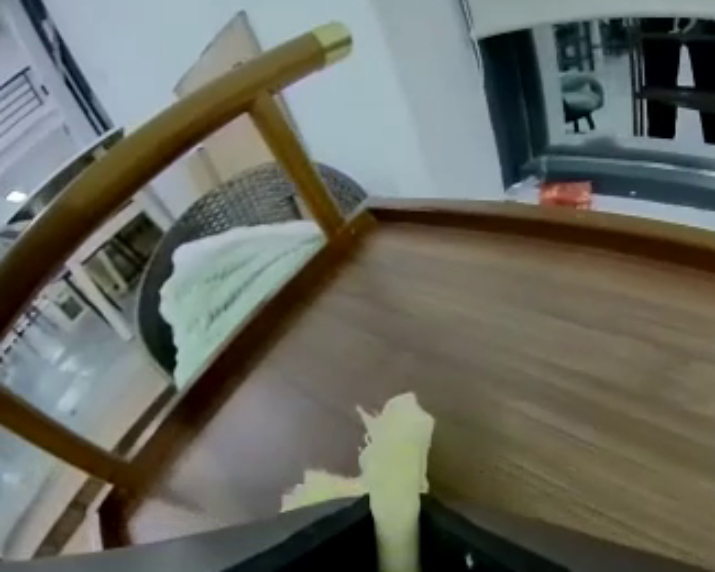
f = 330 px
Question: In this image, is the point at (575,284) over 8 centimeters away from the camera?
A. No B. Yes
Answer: B.

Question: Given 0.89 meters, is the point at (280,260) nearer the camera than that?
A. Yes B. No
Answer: A.

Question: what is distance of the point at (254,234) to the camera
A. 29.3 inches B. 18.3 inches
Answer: A.

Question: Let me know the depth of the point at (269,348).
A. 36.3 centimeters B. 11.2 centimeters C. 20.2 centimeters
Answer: C.

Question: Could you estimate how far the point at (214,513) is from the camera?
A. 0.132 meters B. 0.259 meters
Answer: A.

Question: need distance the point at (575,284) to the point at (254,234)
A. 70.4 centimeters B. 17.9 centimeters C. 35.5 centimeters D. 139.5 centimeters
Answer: A.

